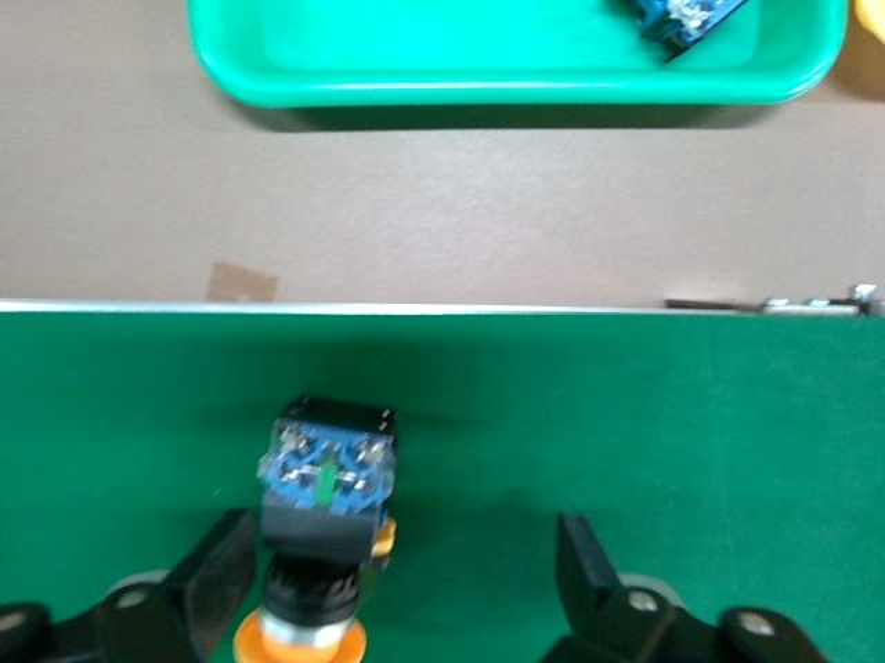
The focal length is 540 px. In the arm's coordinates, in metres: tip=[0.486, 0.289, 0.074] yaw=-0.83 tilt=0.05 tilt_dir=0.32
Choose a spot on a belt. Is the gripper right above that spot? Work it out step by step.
Belt: pixel (622, 416)
Where the gripper would land: (411, 514)
Offset right in the picture: about 0.069 m
Offset up in the picture: about 0.031 m
Picture right, in the arm's axes = (cos(yaw), sin(yaw)) = (cos(-0.83), sin(-0.83)) = (0.675, -0.738)
Picture up, in the arm's axes = (-sin(yaw), cos(yaw)) = (0.738, 0.675)
Move = offset right * picture right + offset up * picture up = 0.069 * (0.675, -0.738) + 0.031 * (0.738, 0.675) = (0.069, -0.030) m
New position = tip + move = (0.486, 0.289) + (0.069, -0.030) = (0.555, 0.259) m
Length of the move = sqrt(0.069^2 + (-0.030)^2) = 0.075 m
Lined up (within 0.02 m)? 0.075 >= 0.02, so no
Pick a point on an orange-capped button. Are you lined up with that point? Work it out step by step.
Orange-capped button: pixel (325, 504)
Where the gripper would land: (411, 514)
Offset right in the picture: about -0.019 m
Offset up in the picture: about 0.020 m
Picture right, in the arm's axes = (cos(yaw), sin(yaw)) = (cos(-0.83), sin(-0.83)) = (0.675, -0.738)
Picture up, in the arm's axes = (-sin(yaw), cos(yaw)) = (0.738, 0.675)
Move = offset right * picture right + offset up * picture up = -0.019 * (0.675, -0.738) + 0.020 * (0.738, 0.675) = (0.002, 0.028) m
New position = tip + move = (0.486, 0.289) + (0.002, 0.028) = (0.488, 0.317) m
Length of the move = sqrt(0.002^2 + 0.028^2) = 0.028 m
Lined up (within 0.02 m)? 0.028 >= 0.02, so no
